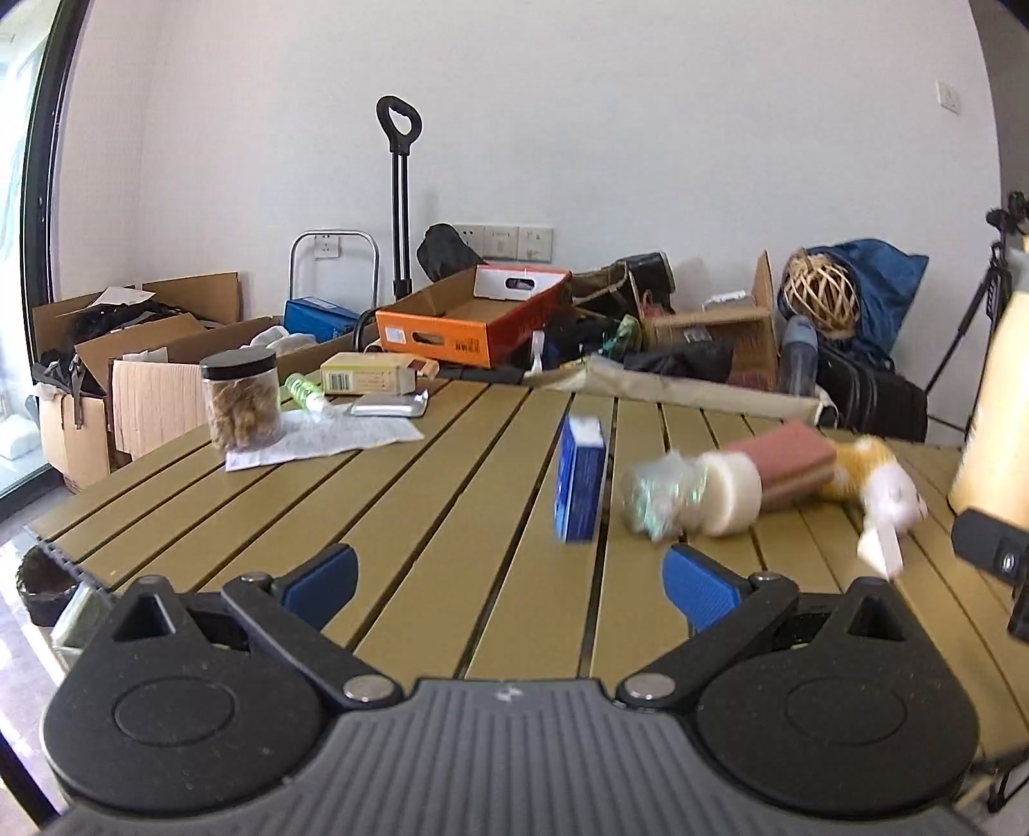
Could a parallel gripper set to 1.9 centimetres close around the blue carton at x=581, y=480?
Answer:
no
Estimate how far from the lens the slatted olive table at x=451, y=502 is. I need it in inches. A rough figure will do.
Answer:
I'd say 15 inches.
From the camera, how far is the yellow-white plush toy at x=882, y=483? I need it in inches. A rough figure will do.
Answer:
Around 13 inches.
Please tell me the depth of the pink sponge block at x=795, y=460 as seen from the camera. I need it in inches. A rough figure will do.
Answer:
That's 14 inches.
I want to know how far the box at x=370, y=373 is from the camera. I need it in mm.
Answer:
I'd say 608 millimetres.
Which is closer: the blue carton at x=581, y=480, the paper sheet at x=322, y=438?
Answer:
That would be the blue carton.
